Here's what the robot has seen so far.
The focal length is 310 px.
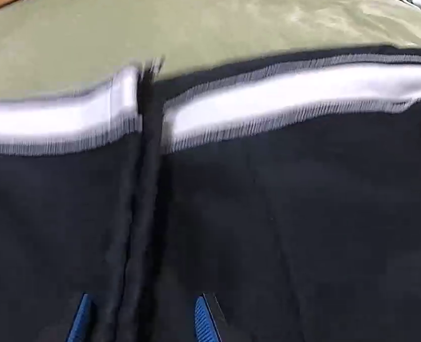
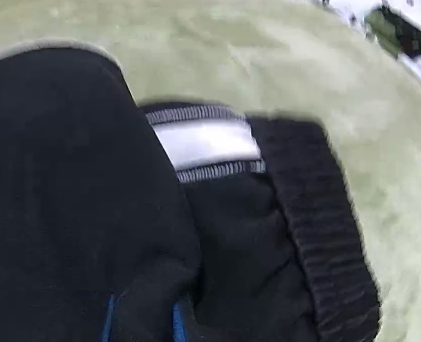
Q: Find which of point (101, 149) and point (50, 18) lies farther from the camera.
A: The farther one is point (50, 18).
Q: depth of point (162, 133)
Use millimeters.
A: Its depth is about 182 mm.
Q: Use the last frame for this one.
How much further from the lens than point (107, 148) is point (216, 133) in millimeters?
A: I'd say 27 mm.
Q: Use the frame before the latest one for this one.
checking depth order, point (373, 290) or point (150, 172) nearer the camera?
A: Point (373, 290) is nearer the lens.
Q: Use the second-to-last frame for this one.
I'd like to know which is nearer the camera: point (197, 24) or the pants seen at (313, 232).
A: It's the pants seen at (313, 232).
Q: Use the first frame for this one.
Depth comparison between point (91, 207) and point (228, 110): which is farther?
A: Point (228, 110), I'd say.
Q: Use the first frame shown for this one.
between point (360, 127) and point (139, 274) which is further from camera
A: It would be point (360, 127).
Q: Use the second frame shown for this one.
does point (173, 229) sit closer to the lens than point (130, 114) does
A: Yes
